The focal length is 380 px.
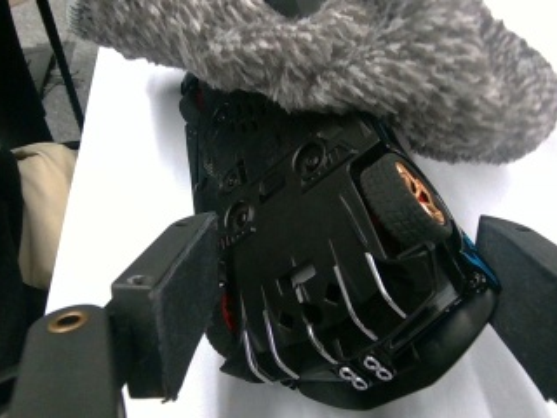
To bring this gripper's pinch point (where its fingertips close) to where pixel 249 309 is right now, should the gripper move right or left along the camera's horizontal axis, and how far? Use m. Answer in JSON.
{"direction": "left", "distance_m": 0.024}

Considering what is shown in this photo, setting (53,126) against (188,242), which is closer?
(188,242)

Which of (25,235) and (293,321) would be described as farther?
(25,235)

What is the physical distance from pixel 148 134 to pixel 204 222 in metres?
0.103

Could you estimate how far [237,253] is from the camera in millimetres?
94

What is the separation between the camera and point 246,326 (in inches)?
3.38

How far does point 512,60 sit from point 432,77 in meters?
0.026

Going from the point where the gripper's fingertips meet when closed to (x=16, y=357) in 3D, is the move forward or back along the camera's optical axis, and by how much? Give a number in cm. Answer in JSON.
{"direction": "forward", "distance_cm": 9.6}

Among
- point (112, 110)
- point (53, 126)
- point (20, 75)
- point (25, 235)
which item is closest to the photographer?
point (112, 110)

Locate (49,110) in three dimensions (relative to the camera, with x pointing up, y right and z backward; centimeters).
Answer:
(28.7, -66.3, -114.9)

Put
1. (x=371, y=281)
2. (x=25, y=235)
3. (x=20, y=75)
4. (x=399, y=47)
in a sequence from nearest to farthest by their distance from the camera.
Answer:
(x=371, y=281) → (x=399, y=47) → (x=25, y=235) → (x=20, y=75)

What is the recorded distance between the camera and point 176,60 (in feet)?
0.416

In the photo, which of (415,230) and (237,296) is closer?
(415,230)

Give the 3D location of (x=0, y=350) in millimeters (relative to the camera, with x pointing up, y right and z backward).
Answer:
(-72, -141, -203)

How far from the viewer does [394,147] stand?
78 millimetres

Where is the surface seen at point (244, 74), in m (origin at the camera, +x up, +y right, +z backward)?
(0.039, -0.010, -0.109)

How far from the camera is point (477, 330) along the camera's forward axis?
71mm

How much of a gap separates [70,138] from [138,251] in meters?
1.101

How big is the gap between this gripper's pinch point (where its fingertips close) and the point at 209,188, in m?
0.040

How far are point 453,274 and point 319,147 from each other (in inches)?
1.55

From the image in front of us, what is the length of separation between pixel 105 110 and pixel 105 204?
54 millimetres

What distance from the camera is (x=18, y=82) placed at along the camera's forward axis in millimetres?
407

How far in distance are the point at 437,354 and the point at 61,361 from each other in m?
0.062

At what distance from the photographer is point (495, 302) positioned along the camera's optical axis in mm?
74

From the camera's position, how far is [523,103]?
96 mm

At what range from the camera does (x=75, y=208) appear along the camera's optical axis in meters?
0.153

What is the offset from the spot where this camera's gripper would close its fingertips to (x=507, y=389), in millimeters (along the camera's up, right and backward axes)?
(-50, 54, 0)
